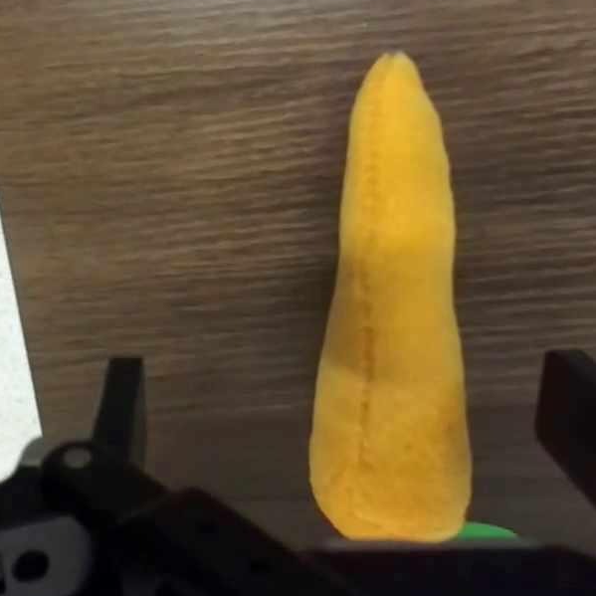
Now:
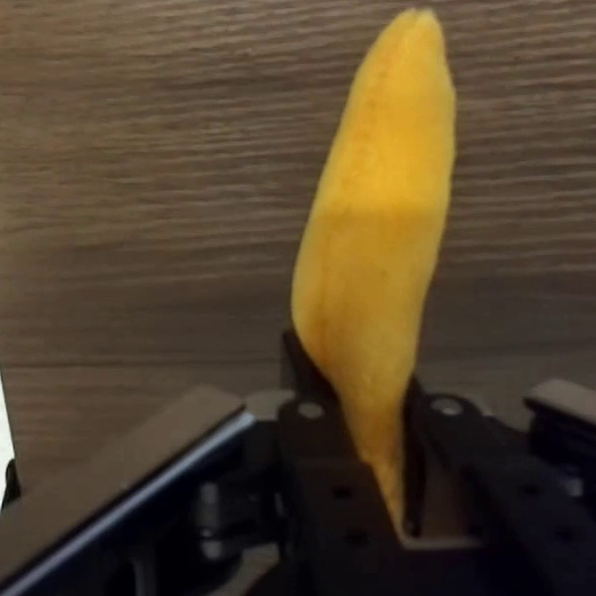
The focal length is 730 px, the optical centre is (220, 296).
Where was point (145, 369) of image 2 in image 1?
hidden
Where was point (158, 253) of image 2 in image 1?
[230, 375]
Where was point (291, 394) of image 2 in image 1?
on the gripper
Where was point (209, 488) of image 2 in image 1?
on the gripper
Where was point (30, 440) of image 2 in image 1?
hidden
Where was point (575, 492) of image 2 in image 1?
on the gripper
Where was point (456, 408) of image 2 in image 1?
on the gripper
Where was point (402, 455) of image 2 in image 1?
on the gripper
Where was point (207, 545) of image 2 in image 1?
on the gripper
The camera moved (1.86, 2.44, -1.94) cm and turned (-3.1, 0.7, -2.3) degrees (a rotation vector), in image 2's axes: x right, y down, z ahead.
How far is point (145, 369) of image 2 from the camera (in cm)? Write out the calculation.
Match in image 1: hidden, so can't triangulate
Estimated depth ≈ 23.6 cm
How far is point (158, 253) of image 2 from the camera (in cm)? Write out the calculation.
Match in image 1: (230, 375)
Lens distortion: small
Without the rotation = (230, 375) rotated by (3.1, -0.7, 2.3) degrees = (219, 335)
Shift in y = 335 - 253 = 82 px
Pixels from centre = 335 - 296 = 39 px
Depth = (focal length * move down - pixels from centre * move ahead) / shift = (730 * 2.44 - 39 * (-1.94)) / 82 = (1781.2 - (-75.66)) / 82 = 1856.86 / 82 = 22.6 cm
